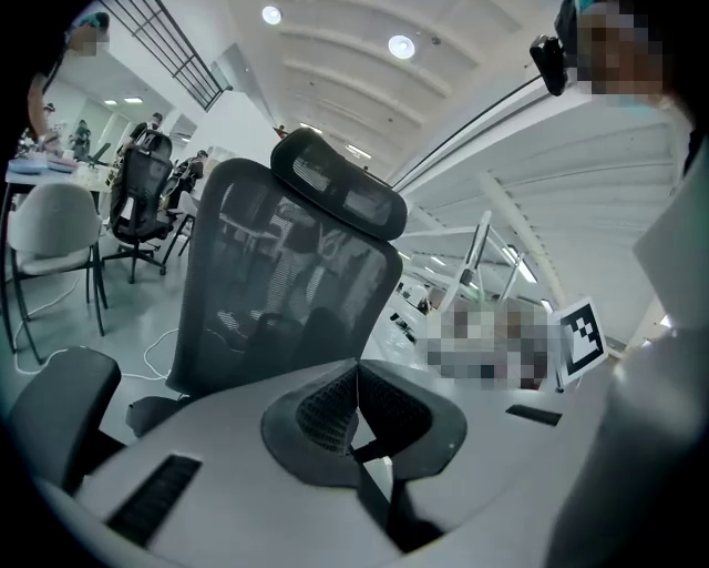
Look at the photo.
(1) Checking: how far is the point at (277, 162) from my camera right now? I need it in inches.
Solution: 10.7 inches from the camera.
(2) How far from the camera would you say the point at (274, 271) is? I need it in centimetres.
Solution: Somewhere near 33.2 centimetres.
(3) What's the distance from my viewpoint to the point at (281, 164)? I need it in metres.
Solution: Roughly 0.278 metres.
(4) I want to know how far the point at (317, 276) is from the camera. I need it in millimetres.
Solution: Depth: 387 millimetres.
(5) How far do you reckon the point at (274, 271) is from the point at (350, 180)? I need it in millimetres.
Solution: ~286 millimetres
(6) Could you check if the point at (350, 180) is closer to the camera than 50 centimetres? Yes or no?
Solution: yes
